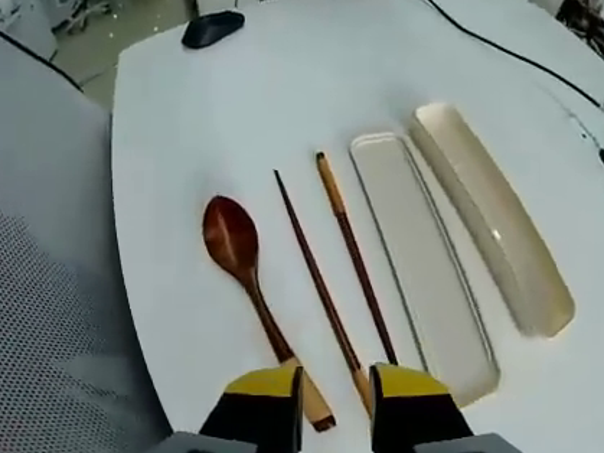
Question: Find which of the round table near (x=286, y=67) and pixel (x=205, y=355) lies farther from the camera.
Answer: The round table near (x=286, y=67)

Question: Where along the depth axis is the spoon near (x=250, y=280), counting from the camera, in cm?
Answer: Around 21 cm

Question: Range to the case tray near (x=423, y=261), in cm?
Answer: Around 22 cm

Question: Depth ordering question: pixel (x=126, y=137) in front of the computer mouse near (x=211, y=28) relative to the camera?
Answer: Yes

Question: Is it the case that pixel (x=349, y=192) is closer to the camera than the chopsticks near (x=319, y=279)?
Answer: No

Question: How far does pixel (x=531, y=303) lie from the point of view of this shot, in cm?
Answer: Around 19 cm

